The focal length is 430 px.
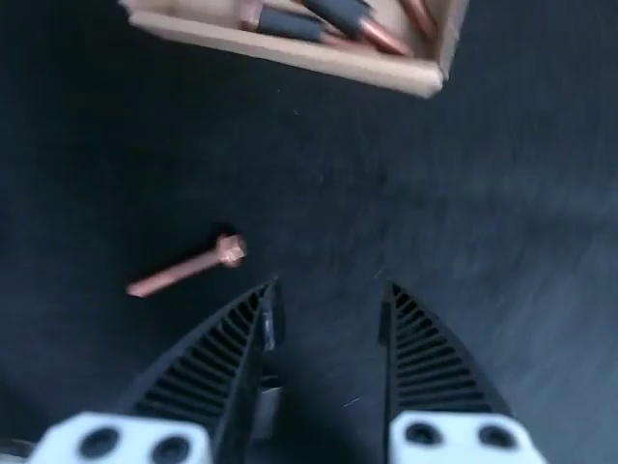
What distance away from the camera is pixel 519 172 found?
0.246 metres

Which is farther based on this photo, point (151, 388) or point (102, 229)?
point (102, 229)

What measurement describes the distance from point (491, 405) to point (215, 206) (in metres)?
0.212

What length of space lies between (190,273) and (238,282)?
1.18 inches

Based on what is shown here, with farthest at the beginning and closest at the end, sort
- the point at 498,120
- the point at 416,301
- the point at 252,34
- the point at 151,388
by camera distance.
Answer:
the point at 498,120 → the point at 252,34 → the point at 416,301 → the point at 151,388

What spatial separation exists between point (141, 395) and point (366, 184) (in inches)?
7.49

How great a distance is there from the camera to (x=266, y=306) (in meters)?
0.118

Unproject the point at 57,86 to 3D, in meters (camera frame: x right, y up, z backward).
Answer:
(-0.158, 0.087, -0.262)

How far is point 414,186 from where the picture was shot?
9.91 inches

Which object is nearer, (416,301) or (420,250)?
(416,301)

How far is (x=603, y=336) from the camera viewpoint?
25.6 cm

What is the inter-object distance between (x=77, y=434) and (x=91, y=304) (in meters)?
0.240

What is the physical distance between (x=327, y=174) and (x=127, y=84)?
0.129 metres

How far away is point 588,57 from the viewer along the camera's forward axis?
234 millimetres

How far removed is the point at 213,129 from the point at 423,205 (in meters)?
0.131

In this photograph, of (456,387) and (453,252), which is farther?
(453,252)

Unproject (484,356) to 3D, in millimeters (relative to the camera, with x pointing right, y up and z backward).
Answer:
(99, -75, -266)

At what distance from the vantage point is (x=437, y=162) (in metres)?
0.249

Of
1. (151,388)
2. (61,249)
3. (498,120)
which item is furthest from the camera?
(61,249)

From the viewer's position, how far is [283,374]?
282 millimetres

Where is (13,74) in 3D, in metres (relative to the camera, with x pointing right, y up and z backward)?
(-0.186, 0.095, -0.263)

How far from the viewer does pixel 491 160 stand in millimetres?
246

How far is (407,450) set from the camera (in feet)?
0.238
